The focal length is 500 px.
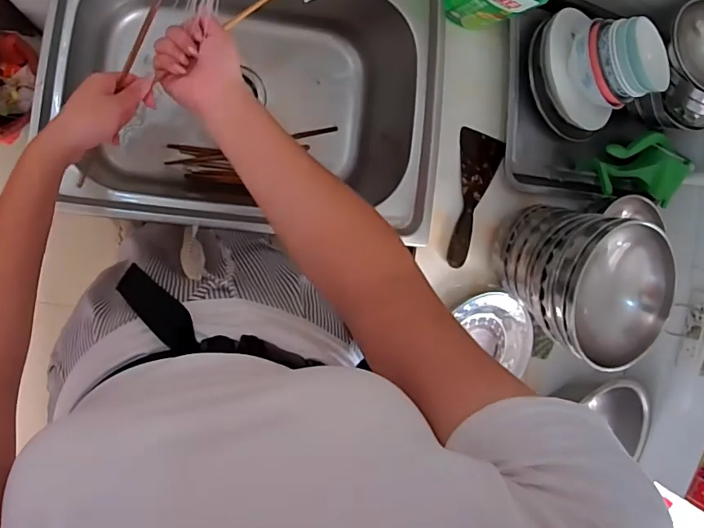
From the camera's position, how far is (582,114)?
2.374 feet

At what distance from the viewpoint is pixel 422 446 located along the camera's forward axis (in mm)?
238

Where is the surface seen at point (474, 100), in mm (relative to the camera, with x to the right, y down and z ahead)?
(195, -237, 720)

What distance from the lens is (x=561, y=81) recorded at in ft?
2.264

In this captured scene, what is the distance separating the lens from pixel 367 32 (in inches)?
27.70

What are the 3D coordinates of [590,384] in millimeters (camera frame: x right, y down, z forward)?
(442, 230, 826)

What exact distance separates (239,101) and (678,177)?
2.713ft

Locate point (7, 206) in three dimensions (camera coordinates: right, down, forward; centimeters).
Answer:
(-26.1, -3.7, 31.5)

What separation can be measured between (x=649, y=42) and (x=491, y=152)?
323 millimetres

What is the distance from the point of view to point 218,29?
449 millimetres

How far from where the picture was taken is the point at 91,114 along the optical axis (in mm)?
360

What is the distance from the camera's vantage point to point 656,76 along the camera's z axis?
637 millimetres

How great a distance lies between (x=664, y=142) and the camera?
0.824 meters

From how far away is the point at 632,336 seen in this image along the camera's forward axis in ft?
1.783
